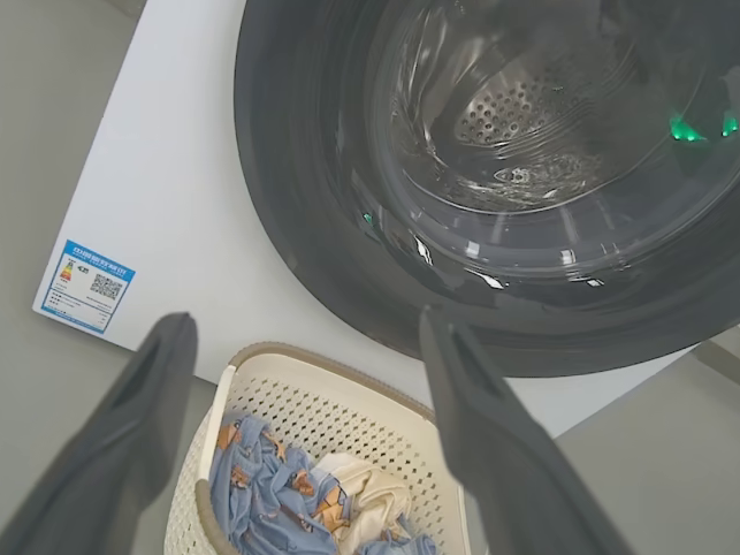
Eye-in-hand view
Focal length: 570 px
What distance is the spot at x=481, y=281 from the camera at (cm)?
50.1cm
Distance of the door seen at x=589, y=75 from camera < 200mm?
no
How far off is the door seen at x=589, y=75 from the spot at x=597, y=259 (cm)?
15.9cm
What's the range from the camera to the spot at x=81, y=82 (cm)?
81.0cm
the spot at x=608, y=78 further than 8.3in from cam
yes
